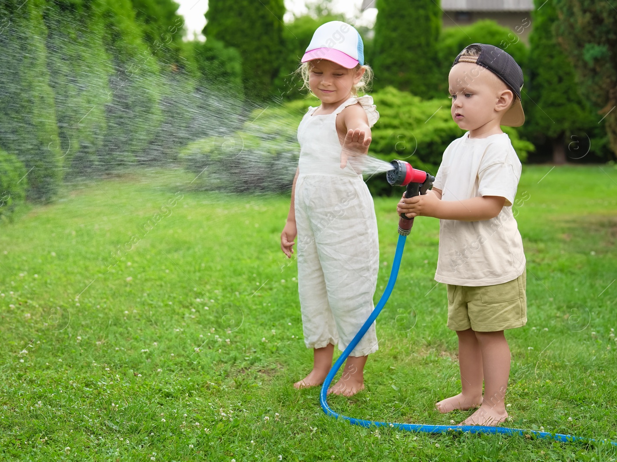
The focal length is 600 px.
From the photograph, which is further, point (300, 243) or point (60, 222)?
point (60, 222)

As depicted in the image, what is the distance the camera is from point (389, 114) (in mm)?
11381

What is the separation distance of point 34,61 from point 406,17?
1077 centimetres

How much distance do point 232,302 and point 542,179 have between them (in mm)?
11021

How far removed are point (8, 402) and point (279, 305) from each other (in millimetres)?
2029

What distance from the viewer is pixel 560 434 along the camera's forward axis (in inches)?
103

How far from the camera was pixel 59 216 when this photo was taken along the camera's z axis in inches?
315

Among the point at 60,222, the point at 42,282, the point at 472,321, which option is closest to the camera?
the point at 472,321

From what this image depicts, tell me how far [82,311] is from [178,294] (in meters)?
0.73

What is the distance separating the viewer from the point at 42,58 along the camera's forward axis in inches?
230

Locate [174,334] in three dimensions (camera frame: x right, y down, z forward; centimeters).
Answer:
(-86, 66, 385)

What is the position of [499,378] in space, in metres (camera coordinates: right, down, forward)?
(0.85, 0.66, 2.66)

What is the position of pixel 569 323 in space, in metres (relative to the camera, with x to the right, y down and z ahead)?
(1.78, 0.63, 4.09)

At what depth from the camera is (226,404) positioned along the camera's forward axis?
2974 mm

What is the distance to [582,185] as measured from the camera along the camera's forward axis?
1284 centimetres

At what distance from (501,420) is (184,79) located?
575 cm

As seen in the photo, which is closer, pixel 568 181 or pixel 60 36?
pixel 60 36

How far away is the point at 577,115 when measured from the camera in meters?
16.4

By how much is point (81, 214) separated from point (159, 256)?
2941 millimetres

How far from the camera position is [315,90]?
2.89 meters

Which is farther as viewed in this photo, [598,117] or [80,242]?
[598,117]

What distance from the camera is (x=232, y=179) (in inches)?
174

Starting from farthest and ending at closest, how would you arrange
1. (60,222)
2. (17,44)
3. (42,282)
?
(60,222) > (17,44) > (42,282)
